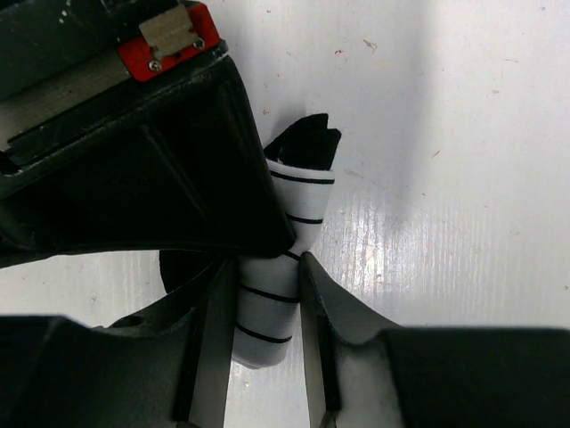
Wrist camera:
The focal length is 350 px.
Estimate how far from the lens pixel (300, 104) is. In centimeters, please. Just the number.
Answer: 16.0
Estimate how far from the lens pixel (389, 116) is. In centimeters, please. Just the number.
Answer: 16.1
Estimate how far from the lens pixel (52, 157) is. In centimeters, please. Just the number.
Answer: 7.1
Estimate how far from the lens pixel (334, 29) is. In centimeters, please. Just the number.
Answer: 15.7
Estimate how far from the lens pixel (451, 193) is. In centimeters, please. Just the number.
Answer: 16.4
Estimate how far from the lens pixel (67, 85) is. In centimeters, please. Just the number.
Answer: 6.5
